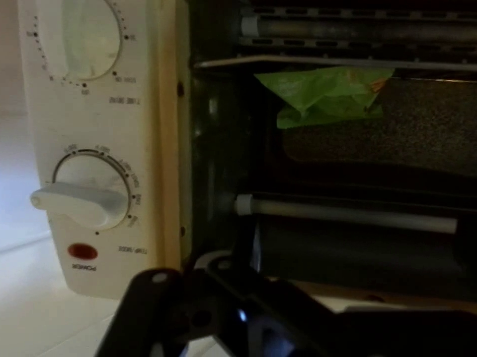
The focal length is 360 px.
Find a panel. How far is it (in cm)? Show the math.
Position in the image: (94, 126)
Edges: (34, 149), (158, 146)
Size in the image = sqrt((158 - 34)^2 + (149 - 146)^2) = 124 px
Actual size ≈ 6.3 cm
Distance = focal length * actual size / size in the image = 360 * 6.3 / 124 = 18.3 cm
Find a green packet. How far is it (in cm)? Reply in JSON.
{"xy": [324, 96], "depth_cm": 24.2}
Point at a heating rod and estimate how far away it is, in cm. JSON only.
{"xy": [348, 211], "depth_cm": 28.1}
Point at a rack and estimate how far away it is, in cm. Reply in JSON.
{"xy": [466, 66], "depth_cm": 17.6}
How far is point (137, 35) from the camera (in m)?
0.167
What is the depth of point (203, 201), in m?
0.223
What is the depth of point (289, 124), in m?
0.290
